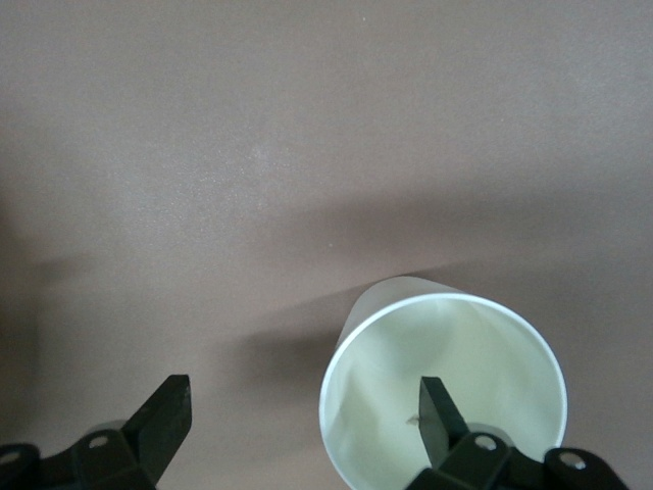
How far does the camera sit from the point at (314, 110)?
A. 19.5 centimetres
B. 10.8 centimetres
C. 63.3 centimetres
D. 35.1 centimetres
A. 19.5 centimetres
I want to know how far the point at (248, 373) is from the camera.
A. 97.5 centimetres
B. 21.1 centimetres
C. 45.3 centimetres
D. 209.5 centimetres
B. 21.1 centimetres
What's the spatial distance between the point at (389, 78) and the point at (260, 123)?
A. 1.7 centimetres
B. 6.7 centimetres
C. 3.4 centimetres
B. 6.7 centimetres
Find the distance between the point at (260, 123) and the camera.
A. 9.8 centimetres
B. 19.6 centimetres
B. 19.6 centimetres
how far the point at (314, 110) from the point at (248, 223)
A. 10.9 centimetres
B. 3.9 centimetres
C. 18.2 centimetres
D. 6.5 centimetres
D. 6.5 centimetres
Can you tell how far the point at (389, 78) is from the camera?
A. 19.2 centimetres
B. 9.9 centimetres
A. 19.2 centimetres
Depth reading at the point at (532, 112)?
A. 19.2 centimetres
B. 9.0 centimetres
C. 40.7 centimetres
A. 19.2 centimetres
